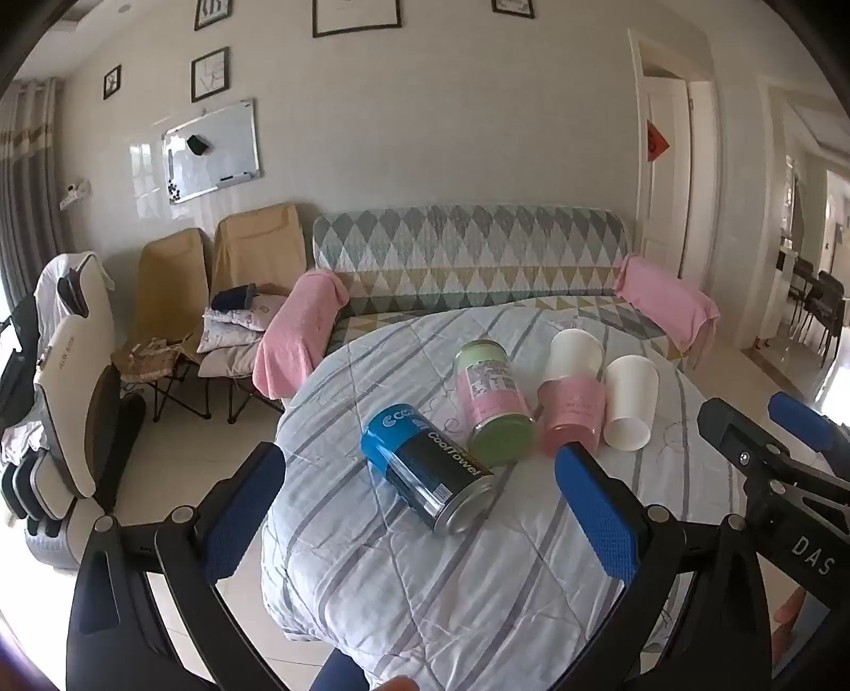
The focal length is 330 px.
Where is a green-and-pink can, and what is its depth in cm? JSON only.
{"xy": [494, 404], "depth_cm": 27.5}
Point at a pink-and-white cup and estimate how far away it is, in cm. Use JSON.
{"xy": [574, 394], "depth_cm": 28.9}
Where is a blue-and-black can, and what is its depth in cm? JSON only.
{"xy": [431, 468], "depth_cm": 22.7}
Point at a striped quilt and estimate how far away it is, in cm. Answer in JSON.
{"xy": [478, 585], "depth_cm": 19.0}
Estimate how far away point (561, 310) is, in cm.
134.3
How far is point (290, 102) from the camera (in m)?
1.126
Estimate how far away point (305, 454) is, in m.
0.313
